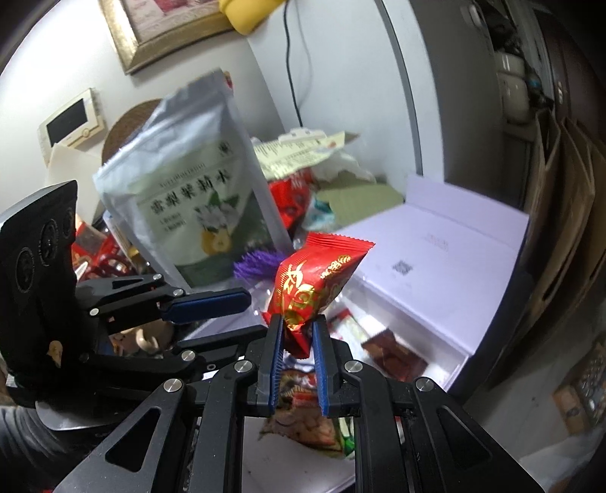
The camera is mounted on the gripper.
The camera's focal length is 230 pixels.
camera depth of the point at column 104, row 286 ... 12.6 cm
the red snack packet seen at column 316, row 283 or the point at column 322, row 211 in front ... The red snack packet seen at column 316, row 283
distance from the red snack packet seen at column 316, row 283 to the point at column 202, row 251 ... 19.5 cm
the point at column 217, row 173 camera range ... 21.9 cm
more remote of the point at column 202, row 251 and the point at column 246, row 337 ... The point at column 202, row 251
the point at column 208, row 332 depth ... 25.5 cm
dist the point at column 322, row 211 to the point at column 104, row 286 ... 30.4 cm
